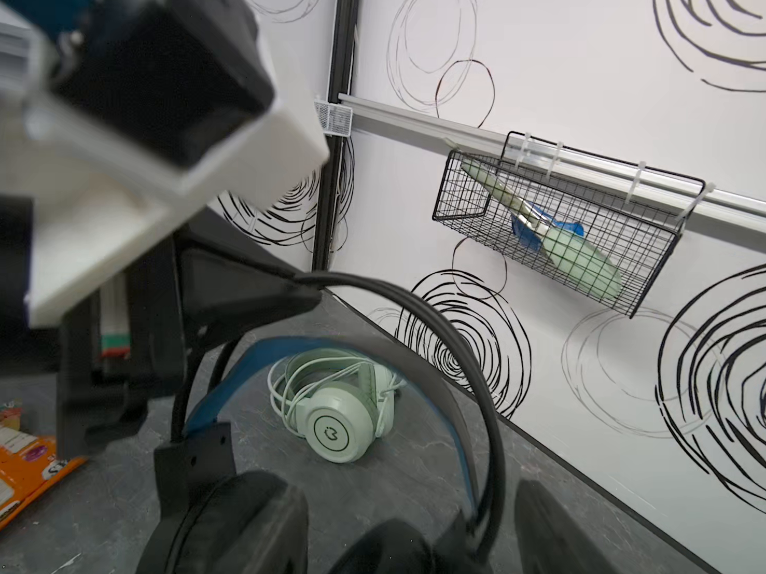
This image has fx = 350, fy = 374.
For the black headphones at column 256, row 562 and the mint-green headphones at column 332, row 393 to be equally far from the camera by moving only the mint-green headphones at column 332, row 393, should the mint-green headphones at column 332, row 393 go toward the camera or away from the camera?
Toward the camera
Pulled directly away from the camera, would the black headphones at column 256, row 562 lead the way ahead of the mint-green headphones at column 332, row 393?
No
